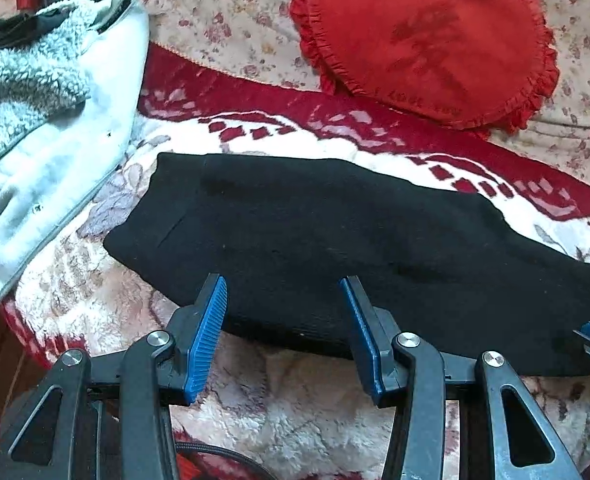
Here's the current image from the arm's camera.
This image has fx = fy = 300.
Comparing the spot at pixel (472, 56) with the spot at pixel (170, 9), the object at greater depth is the spot at pixel (170, 9).
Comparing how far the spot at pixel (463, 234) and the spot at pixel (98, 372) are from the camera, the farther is the spot at pixel (463, 234).
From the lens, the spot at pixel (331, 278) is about 18.8 cm away.
